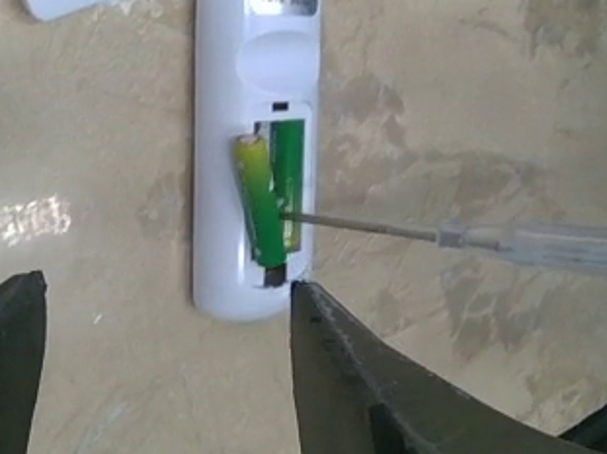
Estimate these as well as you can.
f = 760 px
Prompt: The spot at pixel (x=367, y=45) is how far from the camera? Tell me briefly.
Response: About 0.293 meters.

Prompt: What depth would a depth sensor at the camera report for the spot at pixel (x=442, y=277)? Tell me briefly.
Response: Roughly 0.355 meters from the viewpoint.

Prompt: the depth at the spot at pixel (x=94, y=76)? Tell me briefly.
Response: 0.218 meters.

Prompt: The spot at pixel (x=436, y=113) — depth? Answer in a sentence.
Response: Its depth is about 0.329 meters.

